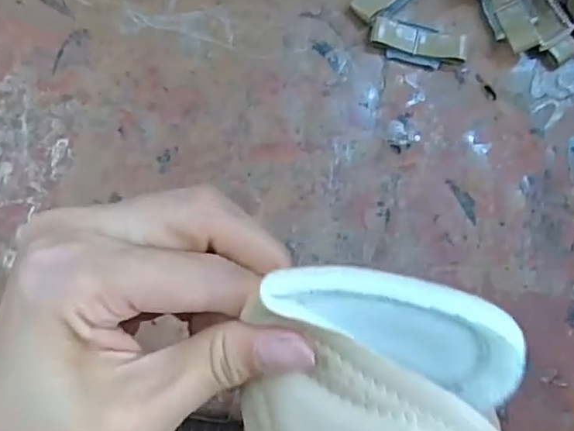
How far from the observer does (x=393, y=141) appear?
38.1 centimetres

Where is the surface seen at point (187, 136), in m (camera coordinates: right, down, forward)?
(-0.066, -0.053, 0.369)

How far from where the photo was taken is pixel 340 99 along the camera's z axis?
0.384 meters

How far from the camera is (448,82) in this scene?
15.37 inches

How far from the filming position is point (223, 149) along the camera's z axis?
369mm

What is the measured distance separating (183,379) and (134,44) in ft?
0.945

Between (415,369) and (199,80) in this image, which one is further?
(199,80)

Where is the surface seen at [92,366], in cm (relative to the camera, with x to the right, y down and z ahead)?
(-5.4, 4.2, 15.3)

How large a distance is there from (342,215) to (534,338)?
0.150 m

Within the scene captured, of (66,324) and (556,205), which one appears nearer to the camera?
(66,324)

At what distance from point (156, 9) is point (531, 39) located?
0.259 metres

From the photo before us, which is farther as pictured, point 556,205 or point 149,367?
point 556,205

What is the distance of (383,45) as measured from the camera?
1.273ft

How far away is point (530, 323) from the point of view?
1.212 ft

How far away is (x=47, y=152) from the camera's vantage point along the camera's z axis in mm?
366

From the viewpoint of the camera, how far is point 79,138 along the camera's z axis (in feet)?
1.206

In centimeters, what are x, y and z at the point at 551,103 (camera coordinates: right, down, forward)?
(18.7, -7.9, 39.5)

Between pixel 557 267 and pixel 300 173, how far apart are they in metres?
0.185

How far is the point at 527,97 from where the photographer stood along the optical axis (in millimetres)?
395

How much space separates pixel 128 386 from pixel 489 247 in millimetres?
290

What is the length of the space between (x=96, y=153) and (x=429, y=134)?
8.91 inches
